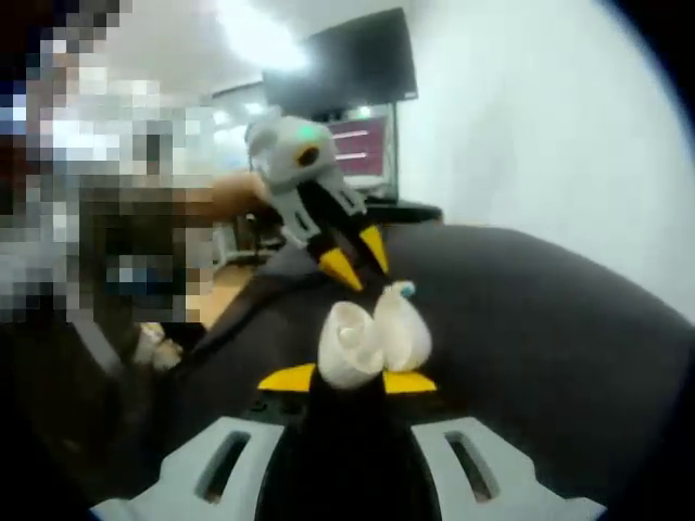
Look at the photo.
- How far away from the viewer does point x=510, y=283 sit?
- roughly 9.1 inches
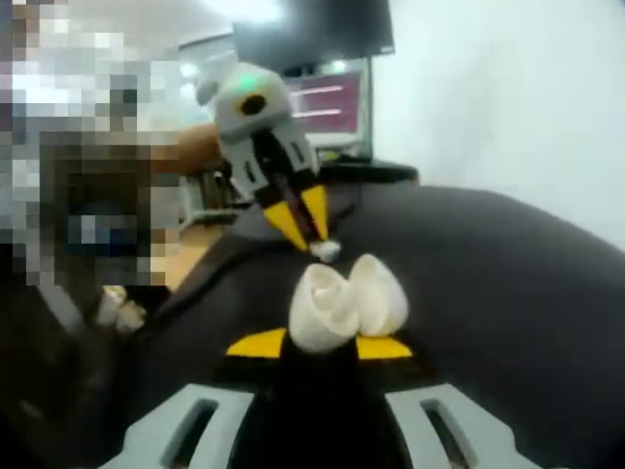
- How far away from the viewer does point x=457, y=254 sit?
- roughly 8.7 inches
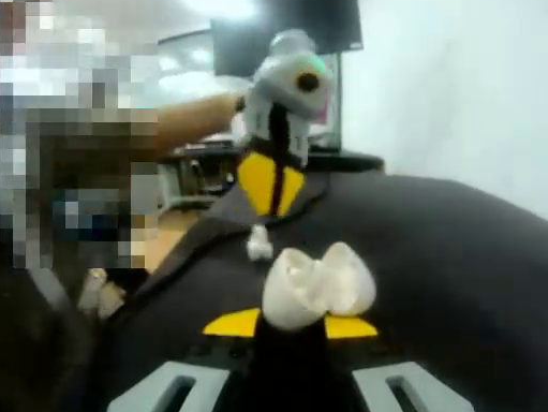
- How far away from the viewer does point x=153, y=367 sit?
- roughly 3.3 inches
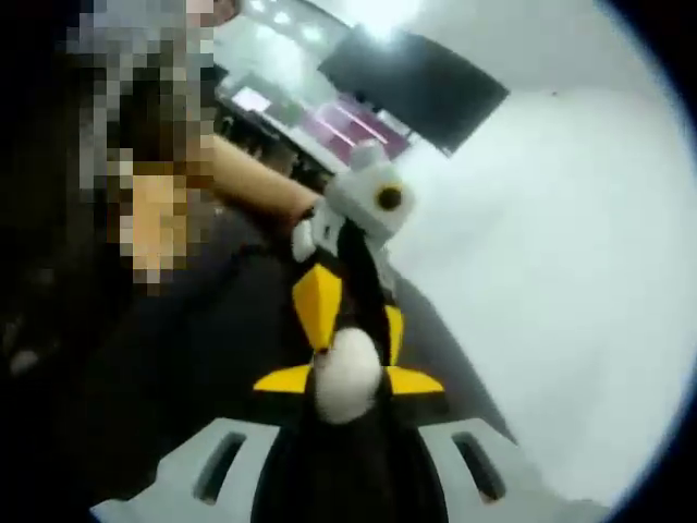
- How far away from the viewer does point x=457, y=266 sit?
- roughly 33.1 inches
